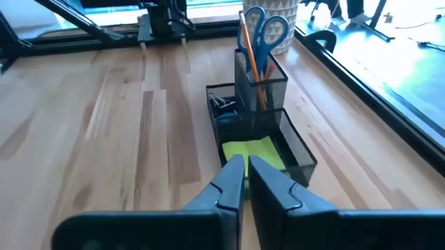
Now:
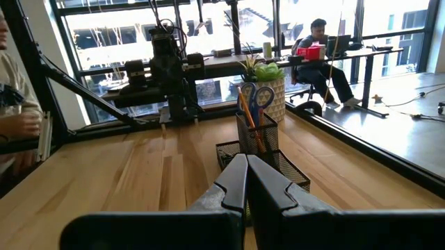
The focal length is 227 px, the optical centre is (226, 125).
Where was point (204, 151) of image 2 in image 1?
[192, 88]
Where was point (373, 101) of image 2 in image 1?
[383, 20]
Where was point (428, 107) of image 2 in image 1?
[440, 34]
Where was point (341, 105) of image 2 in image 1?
[347, 21]
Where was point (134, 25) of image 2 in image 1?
out of view
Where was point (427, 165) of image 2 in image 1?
[413, 99]
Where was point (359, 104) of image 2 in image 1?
[367, 22]
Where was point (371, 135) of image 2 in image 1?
[370, 60]
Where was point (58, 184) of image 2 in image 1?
[15, 119]
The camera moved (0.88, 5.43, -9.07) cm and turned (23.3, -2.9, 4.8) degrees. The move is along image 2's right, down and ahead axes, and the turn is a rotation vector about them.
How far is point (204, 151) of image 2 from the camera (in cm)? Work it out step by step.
Same point in image 1: (192, 88)
Lens distortion: small
With the camera's turn undone = (192, 88) rotated by (-23.3, 2.9, -4.8) degrees = (204, 184)
Shift in y = 184 - 151 = 33 px
Pixels from centre = 184 - 125 = 59 px
Depth = (focal length * move down - pixels from centre * move ahead) / shift = (227 * 5.43 - 59 * (-9.07)) / 33 = (1232.61 - (-535.13)) / 33 = 1767.74 / 33 = 53.6 cm
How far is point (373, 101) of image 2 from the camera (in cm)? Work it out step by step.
Same point in image 1: (383, 20)
Lens distortion: small
With the camera's turn undone = (383, 20) rotated by (-23.3, 2.9, -4.8) degrees = (378, 105)
Shift in x = 378 - 373 = 5 px, too small to triangulate
Estimated depth ≈ 323.4 cm
